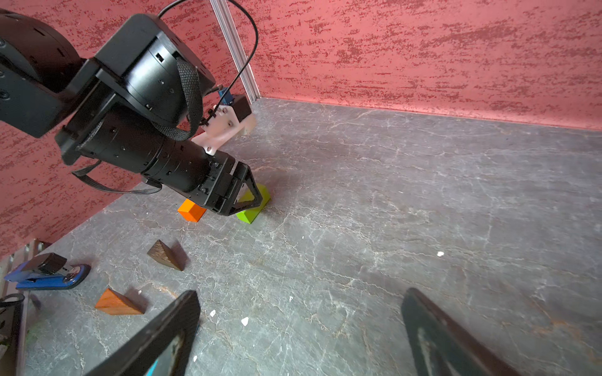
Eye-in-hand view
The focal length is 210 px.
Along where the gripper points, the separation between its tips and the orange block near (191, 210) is 0.26 meters.
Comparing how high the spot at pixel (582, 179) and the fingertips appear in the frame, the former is higher.
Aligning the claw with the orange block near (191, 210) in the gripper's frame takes 0.20 meters to the left and 0.12 meters down.
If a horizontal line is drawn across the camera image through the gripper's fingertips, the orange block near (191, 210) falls above it.
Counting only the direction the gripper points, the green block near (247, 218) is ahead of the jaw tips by 0.23 meters.
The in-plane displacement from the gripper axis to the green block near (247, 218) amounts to 0.08 meters to the left and 0.12 meters down.
